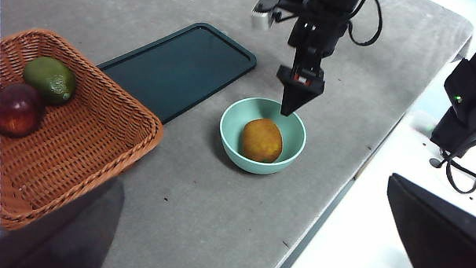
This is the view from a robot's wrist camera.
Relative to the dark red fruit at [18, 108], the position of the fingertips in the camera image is lower.
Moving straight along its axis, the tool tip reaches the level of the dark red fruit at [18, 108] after 30.1 centimetres.
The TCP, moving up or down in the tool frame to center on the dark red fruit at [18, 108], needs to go 9.2 centimetres down.
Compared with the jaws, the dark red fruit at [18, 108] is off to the left.
